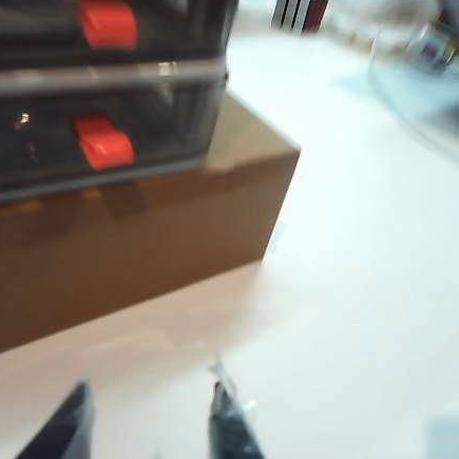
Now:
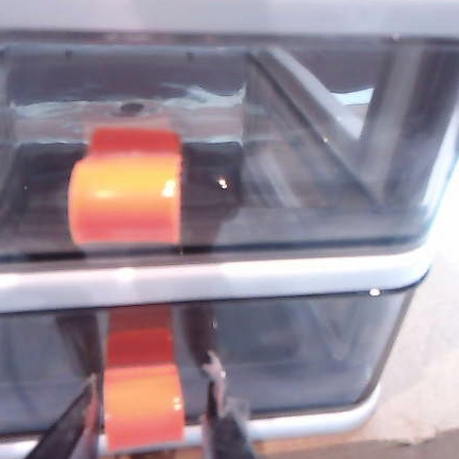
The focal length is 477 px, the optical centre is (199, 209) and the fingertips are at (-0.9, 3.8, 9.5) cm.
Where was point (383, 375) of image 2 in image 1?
[212, 138]
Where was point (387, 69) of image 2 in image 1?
out of view
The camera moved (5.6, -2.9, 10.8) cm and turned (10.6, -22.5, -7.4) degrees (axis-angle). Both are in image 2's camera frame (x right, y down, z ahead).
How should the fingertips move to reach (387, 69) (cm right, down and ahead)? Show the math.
In image 1: out of view, so can't triangulate
Estimated depth ≈ 8.7 cm
Right of the camera = (x - centre x) * depth / focal length = (387 - 199) * 8.7 / 477 = 3.4 cm
Down from the camera = (y - centre y) * depth / focal length = (69 - 209) * 8.7 / 477 = -2.6 cm
Offset = (right, down, depth) - fingertips = (3.4, -2.6, 8.7) - (-0.9, 3.8, 9.5) = (4.3, -6.4, -0.8) cm
If I closed now, would that point be between the fingertips? no
